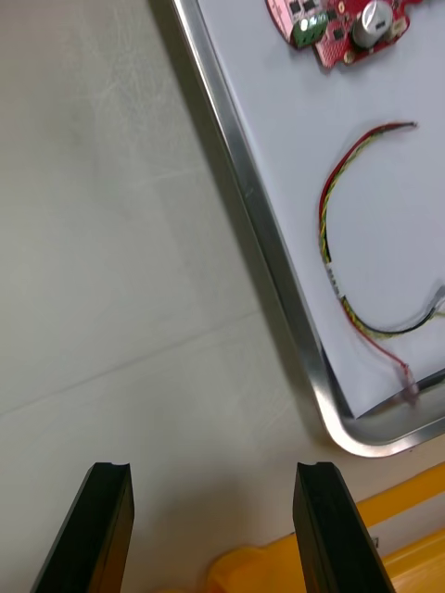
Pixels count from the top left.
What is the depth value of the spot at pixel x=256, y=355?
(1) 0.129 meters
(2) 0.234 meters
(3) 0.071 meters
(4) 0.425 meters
(2) 0.234 meters
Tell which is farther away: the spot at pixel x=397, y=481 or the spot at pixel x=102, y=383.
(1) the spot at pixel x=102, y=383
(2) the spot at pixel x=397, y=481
(2) the spot at pixel x=397, y=481
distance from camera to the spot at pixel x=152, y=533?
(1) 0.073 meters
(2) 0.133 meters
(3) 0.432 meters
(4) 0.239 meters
(4) 0.239 meters
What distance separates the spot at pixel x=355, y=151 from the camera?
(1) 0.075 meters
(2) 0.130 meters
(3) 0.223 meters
(3) 0.223 meters
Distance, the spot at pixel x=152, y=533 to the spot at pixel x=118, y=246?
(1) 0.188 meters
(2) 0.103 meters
(1) 0.188 meters
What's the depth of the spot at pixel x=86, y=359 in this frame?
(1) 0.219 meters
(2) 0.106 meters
(1) 0.219 meters
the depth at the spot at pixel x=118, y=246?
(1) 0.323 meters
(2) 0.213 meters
(2) 0.213 meters
